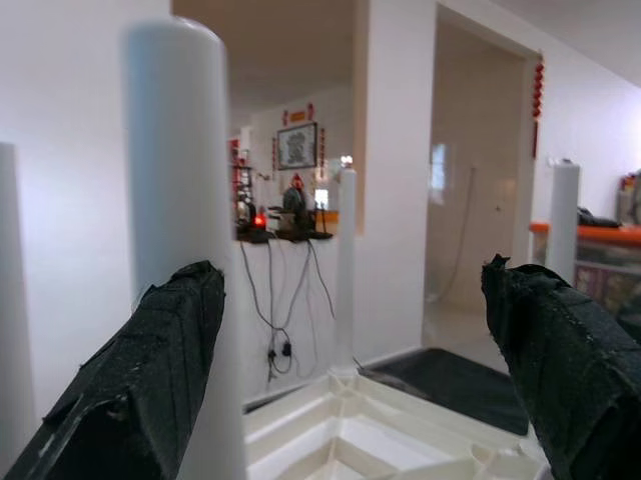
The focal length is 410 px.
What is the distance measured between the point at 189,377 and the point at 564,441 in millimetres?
70

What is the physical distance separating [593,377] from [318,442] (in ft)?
1.622

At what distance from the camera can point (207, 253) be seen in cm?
10.8

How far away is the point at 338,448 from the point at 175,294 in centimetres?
48.1

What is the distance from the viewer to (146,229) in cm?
10.5

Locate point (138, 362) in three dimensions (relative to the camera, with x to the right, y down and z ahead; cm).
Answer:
(-2.8, 2.0, 6.3)

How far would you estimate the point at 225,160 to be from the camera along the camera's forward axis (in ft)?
0.378

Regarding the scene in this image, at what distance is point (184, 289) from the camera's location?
0.084 m

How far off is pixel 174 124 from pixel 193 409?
0.223ft

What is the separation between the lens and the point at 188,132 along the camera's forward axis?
105 millimetres

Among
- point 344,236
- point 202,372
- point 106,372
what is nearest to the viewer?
point 106,372

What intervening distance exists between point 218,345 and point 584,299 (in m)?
0.087

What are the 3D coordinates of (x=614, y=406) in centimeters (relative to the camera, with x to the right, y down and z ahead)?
(4.3, 2.5, 6.0)

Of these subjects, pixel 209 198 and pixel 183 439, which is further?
pixel 209 198

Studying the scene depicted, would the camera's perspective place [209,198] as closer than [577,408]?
No

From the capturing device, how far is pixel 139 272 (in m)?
0.107

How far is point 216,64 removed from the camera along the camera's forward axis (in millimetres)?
111

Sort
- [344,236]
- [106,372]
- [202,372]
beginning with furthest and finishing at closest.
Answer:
[344,236] → [202,372] → [106,372]

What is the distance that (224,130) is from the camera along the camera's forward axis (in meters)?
0.115

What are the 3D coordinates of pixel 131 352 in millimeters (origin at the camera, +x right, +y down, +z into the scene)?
(-31, 19, 65)

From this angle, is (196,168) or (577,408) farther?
(196,168)

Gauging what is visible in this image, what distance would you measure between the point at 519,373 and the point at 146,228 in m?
0.095

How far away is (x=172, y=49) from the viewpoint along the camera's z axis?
4.04 inches
